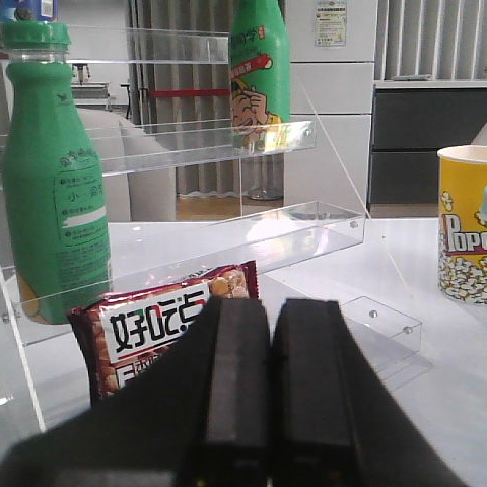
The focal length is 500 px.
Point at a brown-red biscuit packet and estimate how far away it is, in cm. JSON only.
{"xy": [125, 330], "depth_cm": 32.6}
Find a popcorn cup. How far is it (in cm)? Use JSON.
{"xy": [472, 242], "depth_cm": 57.3}
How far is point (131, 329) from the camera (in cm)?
32.8
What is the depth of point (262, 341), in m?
0.096
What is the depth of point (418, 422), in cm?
40.1
